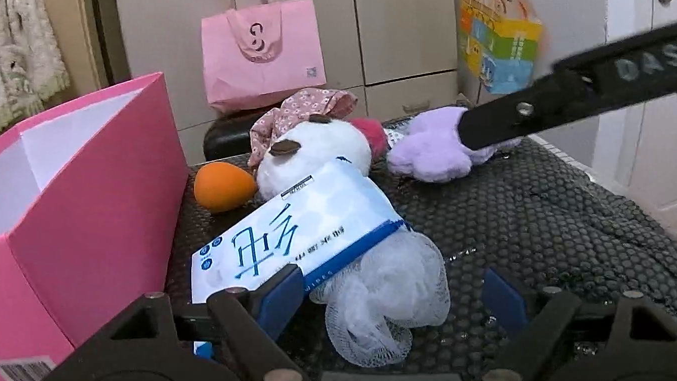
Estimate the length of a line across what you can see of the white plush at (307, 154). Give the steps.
Real size ~ 7.4 cm
Edge pixels: (258, 167), (366, 140)
Apparent size = sqrt((366 - 258)**2 + (167 - 140)**2) = 111 px
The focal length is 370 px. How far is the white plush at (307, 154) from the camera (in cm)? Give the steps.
Distance from the camera = focal length * real size / apparent size = 370 * 7.4 / 111 = 24.7 cm
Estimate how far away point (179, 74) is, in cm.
91.4
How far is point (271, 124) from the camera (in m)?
0.29
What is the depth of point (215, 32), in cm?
84.8
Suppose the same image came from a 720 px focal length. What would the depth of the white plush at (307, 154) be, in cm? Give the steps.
Distance from the camera = focal length * real size / apparent size = 720 * 7.4 / 111 = 48.0 cm
